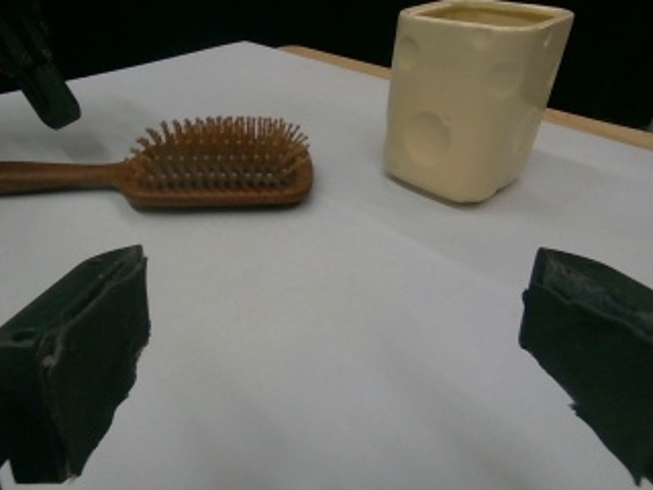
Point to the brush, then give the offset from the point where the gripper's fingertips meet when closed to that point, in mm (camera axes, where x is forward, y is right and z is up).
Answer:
(194,170), offset (171, -85, 55)

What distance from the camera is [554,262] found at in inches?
3.47

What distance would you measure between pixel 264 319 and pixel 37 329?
15.8cm

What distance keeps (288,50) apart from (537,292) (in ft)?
2.168

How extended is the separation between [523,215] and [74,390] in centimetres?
28.8

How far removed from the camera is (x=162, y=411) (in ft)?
0.567

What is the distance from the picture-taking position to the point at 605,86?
158.0cm

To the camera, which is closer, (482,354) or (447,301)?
(482,354)

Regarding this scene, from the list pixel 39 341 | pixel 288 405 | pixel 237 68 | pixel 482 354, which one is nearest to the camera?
pixel 39 341

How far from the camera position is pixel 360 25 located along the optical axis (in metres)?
1.488

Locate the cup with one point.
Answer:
[470, 96]

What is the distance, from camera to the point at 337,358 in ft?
0.650

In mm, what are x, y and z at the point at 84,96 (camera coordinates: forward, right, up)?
(460, -263, 161)

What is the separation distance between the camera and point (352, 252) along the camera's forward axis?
0.259 meters

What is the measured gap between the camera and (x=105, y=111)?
0.428 meters

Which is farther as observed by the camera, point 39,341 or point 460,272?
point 460,272

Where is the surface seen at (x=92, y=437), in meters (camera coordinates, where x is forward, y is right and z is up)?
(0.068, -0.038, -0.031)

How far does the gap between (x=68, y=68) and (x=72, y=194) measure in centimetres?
94.6

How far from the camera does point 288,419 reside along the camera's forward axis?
0.568ft
